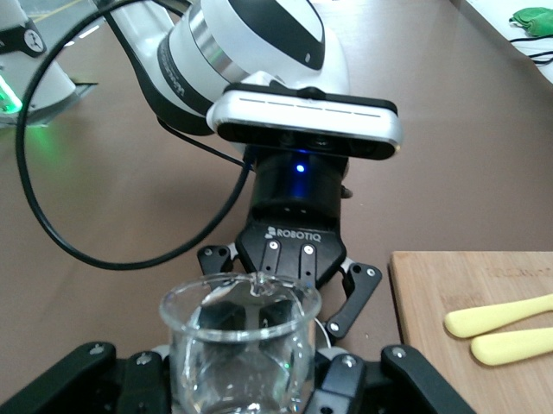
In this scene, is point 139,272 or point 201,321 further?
point 139,272

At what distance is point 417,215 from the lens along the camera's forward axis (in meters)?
0.395

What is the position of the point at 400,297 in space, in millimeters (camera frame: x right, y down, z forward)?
(111, 82, 303)

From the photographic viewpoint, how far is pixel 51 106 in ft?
2.252

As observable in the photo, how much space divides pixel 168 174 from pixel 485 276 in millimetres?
416

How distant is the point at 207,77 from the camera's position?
27.1 cm

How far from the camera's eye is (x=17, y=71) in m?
0.629

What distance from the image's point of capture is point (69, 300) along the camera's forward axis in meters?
0.349

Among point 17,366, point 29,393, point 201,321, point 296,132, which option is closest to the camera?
point 29,393

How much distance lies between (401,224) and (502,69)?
49.8 cm

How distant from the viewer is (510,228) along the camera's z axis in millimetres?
369

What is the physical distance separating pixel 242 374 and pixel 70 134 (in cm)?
65.8

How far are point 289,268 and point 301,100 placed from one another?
102 mm

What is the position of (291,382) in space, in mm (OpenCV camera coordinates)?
(4, 50, 96)

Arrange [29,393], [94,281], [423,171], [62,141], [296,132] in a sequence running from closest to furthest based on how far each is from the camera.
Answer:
[29,393] → [296,132] → [94,281] → [423,171] → [62,141]

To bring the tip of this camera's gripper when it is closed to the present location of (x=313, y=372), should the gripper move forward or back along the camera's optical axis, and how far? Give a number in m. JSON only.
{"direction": "back", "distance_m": 0.049}

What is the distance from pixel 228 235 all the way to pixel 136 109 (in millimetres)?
410

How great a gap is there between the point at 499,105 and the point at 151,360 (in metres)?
0.649

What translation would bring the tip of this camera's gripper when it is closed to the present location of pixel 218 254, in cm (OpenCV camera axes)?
(-3.0, -2.9, 6.2)

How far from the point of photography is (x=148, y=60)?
31.0cm

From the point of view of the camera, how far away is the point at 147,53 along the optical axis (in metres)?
0.312

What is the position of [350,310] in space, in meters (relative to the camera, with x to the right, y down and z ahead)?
(0.043, 0.062, 0.203)

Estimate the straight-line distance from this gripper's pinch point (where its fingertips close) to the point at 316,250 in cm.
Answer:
7.2

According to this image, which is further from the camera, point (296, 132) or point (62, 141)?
point (62, 141)

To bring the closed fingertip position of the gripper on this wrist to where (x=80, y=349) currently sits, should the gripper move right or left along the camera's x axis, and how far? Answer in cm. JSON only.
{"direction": "left", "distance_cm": 5.1}

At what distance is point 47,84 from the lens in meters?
0.668

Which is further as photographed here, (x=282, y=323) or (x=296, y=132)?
(x=296, y=132)
